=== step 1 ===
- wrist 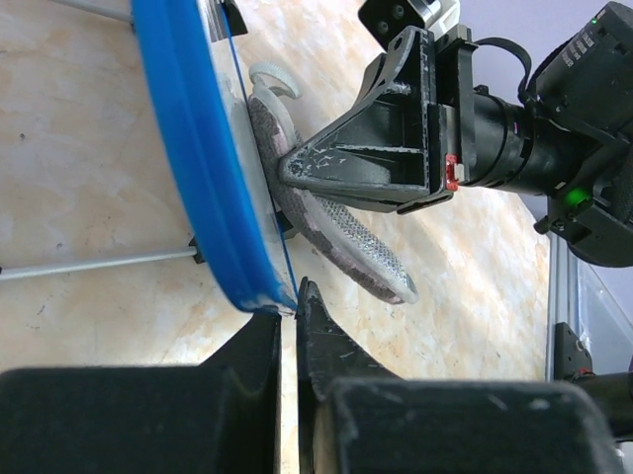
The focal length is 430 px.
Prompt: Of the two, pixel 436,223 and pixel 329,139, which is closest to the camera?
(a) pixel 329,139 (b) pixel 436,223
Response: (a) pixel 329,139

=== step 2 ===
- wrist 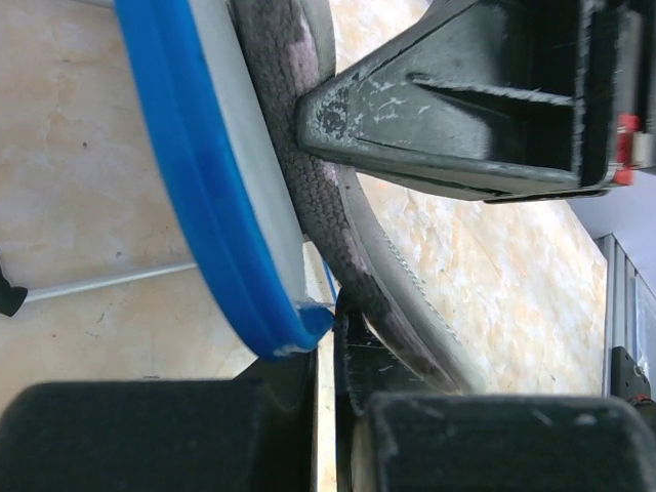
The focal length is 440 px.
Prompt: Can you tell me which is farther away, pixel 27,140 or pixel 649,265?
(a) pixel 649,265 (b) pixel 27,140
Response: (a) pixel 649,265

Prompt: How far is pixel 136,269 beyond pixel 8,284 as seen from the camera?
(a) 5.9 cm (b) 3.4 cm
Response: (b) 3.4 cm

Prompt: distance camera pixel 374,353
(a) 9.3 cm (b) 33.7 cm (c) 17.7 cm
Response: (a) 9.3 cm

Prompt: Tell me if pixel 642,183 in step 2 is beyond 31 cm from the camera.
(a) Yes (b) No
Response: (a) Yes

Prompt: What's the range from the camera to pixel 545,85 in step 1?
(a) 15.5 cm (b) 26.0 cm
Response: (b) 26.0 cm

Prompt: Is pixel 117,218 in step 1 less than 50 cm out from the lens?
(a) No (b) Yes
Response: (b) Yes

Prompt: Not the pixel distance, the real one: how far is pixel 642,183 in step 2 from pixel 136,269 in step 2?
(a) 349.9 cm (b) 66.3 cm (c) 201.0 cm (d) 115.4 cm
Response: (b) 66.3 cm

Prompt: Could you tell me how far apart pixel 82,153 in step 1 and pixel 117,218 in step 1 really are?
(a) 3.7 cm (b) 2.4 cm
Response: (a) 3.7 cm

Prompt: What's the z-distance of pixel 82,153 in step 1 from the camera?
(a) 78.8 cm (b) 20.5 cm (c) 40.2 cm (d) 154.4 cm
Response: (b) 20.5 cm

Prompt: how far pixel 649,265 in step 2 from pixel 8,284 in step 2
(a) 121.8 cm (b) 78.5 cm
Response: (b) 78.5 cm

